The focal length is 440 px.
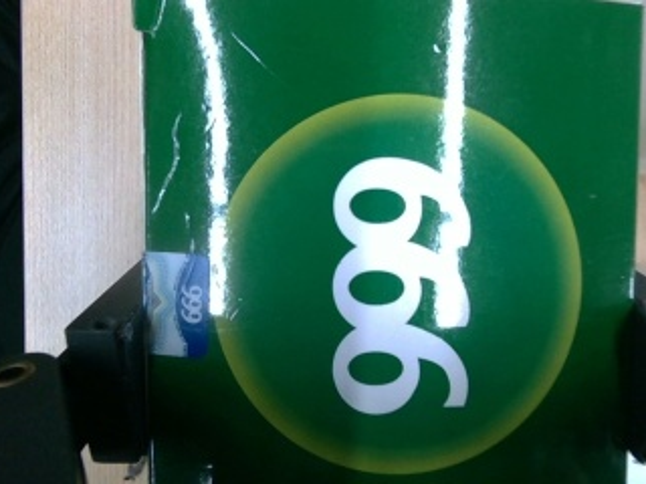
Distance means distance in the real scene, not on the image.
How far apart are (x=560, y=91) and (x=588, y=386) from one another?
4.9 cm

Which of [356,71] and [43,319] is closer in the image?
[356,71]

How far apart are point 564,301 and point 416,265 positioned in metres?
0.026

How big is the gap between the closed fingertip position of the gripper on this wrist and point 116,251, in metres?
0.112

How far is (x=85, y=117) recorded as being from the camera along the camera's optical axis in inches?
6.76

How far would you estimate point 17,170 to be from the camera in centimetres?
26.6

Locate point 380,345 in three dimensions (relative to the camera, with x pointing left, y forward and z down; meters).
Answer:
(-0.009, 0.071, 0.017)

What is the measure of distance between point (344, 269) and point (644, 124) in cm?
11.9

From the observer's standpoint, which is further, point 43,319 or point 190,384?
point 43,319

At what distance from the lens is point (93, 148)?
0.566 ft

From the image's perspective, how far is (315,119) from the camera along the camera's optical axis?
6.8 centimetres

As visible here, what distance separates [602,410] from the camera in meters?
0.073

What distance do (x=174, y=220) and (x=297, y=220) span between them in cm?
1.9

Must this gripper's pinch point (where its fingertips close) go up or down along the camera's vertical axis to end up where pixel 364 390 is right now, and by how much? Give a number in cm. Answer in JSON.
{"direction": "down", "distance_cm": 1.8}

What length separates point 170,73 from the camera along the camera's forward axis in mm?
68

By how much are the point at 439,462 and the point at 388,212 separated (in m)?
0.043

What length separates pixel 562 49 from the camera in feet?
0.221

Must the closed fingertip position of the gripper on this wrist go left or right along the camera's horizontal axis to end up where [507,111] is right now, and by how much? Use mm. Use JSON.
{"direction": "right", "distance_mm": 17}

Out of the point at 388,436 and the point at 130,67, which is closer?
the point at 388,436

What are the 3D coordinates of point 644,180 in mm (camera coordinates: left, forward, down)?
(-140, 185, -27)

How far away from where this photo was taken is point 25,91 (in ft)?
0.560

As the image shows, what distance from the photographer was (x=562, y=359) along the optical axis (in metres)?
0.072

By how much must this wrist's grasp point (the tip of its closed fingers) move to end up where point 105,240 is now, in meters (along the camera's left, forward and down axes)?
(0.097, 0.062, -0.007)

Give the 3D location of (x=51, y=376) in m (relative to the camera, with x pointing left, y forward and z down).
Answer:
(0.038, 0.062, 0.019)
